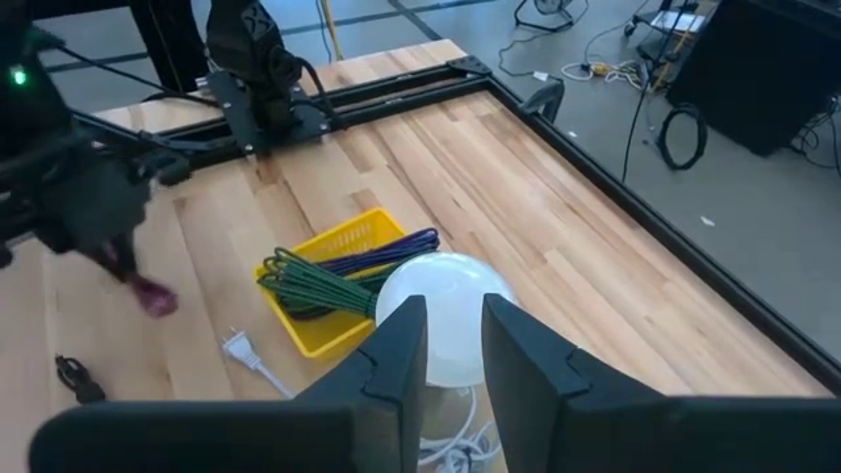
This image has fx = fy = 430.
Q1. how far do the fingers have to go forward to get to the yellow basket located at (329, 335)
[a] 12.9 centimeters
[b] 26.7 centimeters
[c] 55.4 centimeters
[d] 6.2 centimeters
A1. [b]

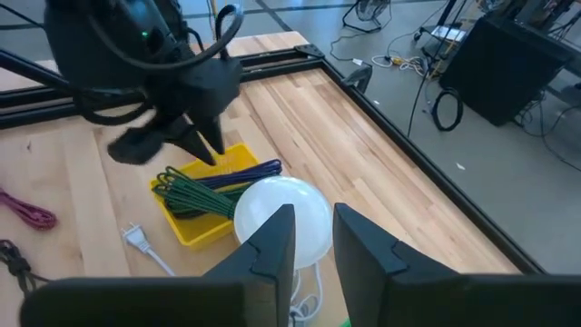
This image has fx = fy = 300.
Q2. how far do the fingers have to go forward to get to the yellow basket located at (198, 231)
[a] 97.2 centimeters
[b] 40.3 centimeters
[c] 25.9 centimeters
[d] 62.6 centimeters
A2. [c]

